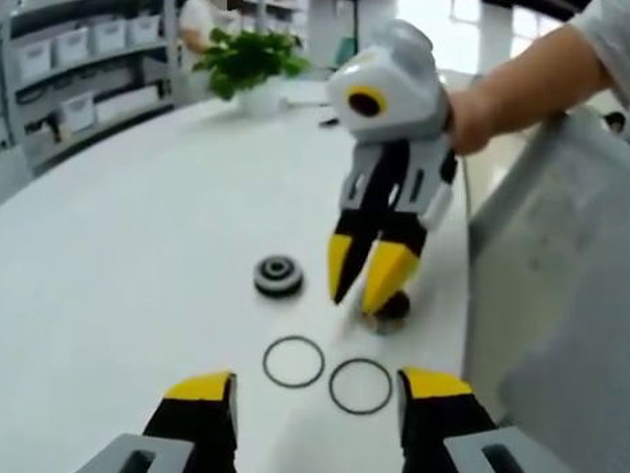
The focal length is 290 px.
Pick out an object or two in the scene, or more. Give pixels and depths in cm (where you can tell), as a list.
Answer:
- grey mesh chair (599,316)
- green plant (251,58): 69.8 cm

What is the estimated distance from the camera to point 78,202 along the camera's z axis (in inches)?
16.57

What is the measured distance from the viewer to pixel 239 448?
0.137 m

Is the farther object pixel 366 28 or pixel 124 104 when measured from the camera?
pixel 366 28

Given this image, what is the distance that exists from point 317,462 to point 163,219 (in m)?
0.341

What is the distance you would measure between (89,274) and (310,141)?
490 mm

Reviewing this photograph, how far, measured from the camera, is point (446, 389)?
0.261 ft

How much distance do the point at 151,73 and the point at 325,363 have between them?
10.171 feet

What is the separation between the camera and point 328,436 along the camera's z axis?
0.146 metres

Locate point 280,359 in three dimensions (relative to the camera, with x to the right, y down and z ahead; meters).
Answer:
(-0.025, 0.089, 0.193)

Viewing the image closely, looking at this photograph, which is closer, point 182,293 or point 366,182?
point 366,182

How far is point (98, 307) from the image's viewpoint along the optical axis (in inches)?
8.76

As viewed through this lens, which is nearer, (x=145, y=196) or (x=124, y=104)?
(x=145, y=196)

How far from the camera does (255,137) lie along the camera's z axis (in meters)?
0.636

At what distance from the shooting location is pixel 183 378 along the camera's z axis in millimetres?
175

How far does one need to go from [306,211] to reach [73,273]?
12.41 inches

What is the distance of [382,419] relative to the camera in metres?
0.153

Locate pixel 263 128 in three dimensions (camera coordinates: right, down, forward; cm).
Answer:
(-13.4, -28.6, 71.0)
